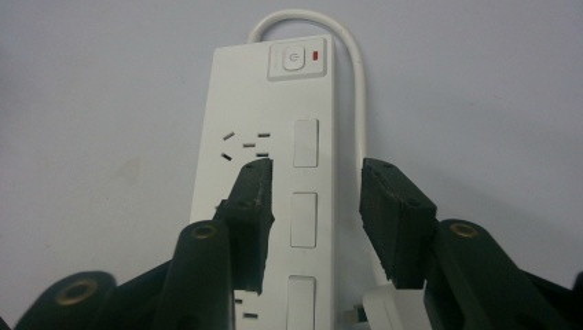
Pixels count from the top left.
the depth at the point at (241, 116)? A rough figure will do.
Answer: About 0.19 metres.
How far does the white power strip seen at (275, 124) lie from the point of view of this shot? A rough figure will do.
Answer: About 0.18 metres.
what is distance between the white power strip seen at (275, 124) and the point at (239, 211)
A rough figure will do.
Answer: About 0.11 metres.
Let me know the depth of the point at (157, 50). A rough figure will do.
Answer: About 0.26 metres.
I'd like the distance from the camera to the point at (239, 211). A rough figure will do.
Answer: About 0.07 metres.
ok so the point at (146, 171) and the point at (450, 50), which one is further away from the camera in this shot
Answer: The point at (146, 171).
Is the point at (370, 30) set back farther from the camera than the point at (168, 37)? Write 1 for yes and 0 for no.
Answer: 0
